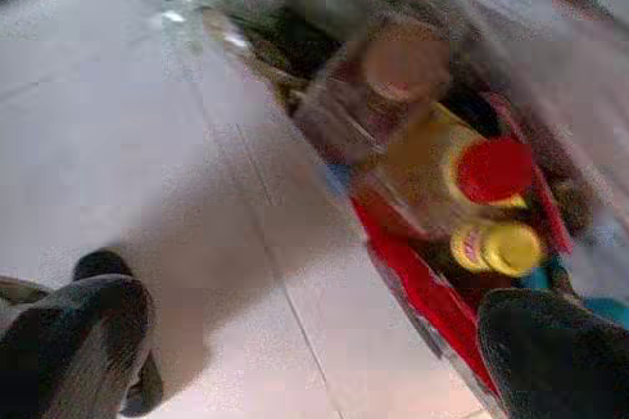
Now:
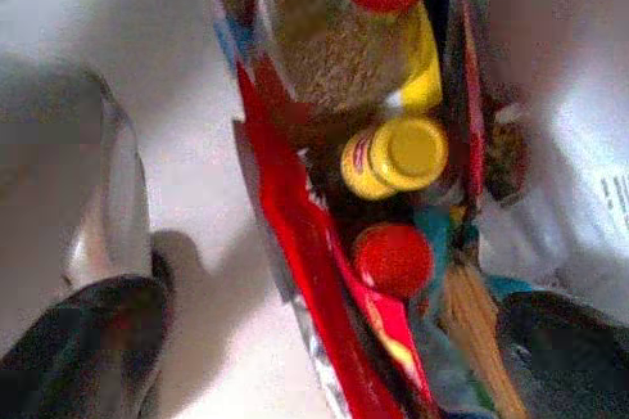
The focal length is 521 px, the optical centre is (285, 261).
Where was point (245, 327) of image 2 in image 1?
[218, 369]
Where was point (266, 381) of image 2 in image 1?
[233, 416]
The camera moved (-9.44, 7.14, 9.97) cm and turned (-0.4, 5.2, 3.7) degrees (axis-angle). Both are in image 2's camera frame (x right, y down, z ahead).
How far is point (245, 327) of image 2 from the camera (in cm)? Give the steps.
Match in image 1: (218, 369)
Lens distortion: small
With the camera's turn undone = (218, 369) rotated by (0.4, -5.2, -3.7) degrees = (177, 373)
Parallax in x = 177 - 245 = -68 px
Pixels from centre = 177 - 285 = -108 px
Depth = (focal length * move right - pixels from centre * move ahead) / parallax = (521 * (-9.44) - (-108) * 9.97) / (-68) = (-4918.24 - (-1076.76)) / (-68) = -3841.48 / (-68) = 56.5 cm
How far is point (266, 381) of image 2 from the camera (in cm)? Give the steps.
Match in image 1: (233, 416)
Lens distortion: small
With the camera's turn undone = (233, 416) rotated by (0.4, -5.2, -3.7) degrees = (195, 419)
Parallax in x = 195 - 266 = -71 px
Pixels from centre = 195 - 285 = -90 px
Depth = (focal length * move right - pixels from centre * move ahead) / parallax = (521 * (-9.44) - (-90) * 9.97) / (-71) = (-4918.24 - (-897.3)) / (-71) = -4020.94 / (-71) = 56.6 cm
